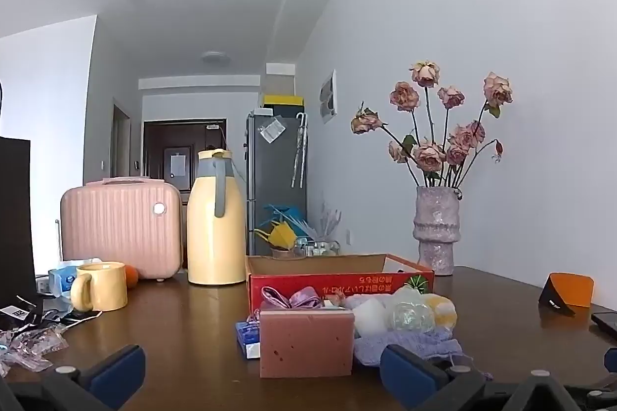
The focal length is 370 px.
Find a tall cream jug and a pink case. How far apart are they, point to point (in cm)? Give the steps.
Tall cream jug: pixel (215, 208), depth ≈ 79.0 cm
Pink case: pixel (111, 219), depth ≈ 81.5 cm
Difference across the image ≈ 25.5 cm
Depth difference = 81.5 − 79.0 = 2.5 cm
Distance = √(difference across the image² + depth difference²) = √(25.5² + 2.5²) = 25.6 cm
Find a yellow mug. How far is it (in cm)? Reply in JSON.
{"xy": [100, 283], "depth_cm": 60.0}
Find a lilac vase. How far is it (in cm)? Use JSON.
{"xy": [437, 223], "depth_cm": 89.6}
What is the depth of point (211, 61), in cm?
392.1
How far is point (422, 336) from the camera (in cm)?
38.9
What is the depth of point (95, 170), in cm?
308.1
